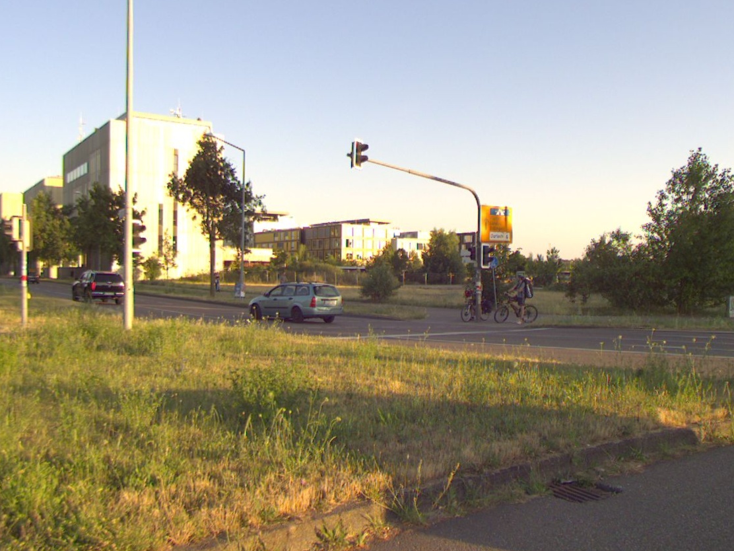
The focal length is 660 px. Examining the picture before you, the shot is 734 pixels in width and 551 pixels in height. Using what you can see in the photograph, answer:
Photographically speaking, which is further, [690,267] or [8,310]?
[690,267]

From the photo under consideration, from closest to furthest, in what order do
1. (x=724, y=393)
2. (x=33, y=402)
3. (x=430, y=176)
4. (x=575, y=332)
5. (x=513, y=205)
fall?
(x=33, y=402) < (x=724, y=393) < (x=575, y=332) < (x=430, y=176) < (x=513, y=205)

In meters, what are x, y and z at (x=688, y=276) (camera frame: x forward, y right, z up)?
(31.02, 15.33, -0.06)

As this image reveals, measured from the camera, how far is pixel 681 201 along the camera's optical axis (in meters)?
31.9

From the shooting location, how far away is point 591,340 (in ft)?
56.5

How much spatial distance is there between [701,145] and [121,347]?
2872 cm

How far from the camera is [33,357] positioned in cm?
957

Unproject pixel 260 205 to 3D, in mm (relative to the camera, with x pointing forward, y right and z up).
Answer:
(44503, -7157, 4547)

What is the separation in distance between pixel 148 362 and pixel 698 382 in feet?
24.1

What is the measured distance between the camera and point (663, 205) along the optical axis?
1256 inches

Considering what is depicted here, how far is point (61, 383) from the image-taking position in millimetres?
7741

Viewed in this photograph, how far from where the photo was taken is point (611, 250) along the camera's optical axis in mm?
32031

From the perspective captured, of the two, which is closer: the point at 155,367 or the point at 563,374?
the point at 563,374

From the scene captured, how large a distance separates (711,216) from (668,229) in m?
2.03

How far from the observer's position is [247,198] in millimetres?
45857

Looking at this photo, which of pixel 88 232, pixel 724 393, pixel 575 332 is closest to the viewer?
pixel 724 393

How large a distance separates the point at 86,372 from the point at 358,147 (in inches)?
614

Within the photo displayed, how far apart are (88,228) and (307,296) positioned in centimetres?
5201

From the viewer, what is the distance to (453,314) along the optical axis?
29.6m

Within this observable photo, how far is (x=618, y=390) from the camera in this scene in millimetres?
7553

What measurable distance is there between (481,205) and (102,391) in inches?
814

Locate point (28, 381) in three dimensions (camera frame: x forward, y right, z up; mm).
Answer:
(7823, -4009, -1211)

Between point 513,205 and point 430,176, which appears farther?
point 513,205
